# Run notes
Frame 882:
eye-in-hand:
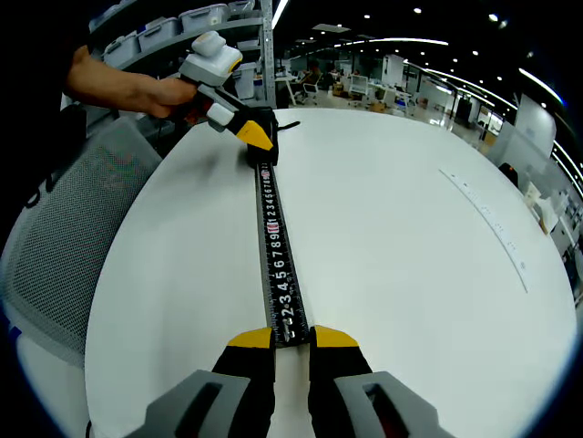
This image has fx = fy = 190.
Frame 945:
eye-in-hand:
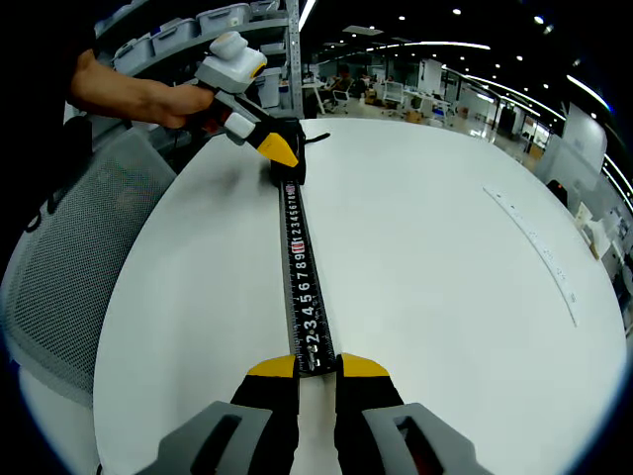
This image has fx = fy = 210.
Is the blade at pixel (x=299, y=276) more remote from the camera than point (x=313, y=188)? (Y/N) N
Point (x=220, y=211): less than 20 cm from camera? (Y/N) N
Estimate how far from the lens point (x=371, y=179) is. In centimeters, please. around 27.9 cm
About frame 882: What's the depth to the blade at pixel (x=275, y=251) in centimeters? around 16.1 cm
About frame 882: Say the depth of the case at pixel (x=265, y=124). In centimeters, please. around 23.7 cm
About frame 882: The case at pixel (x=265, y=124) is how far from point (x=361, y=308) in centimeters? around 25.1 cm
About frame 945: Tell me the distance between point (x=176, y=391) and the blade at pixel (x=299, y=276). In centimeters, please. around 13.5 cm
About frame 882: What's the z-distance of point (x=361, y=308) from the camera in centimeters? around 13.6 cm
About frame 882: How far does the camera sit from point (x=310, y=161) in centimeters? around 28.4 cm
